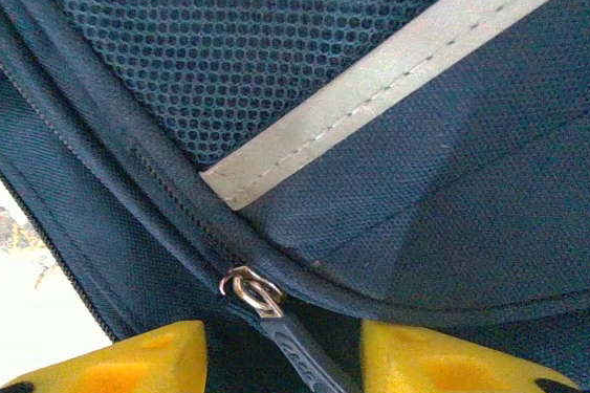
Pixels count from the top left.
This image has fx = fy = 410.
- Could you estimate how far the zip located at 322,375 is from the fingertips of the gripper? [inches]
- 0.5 in
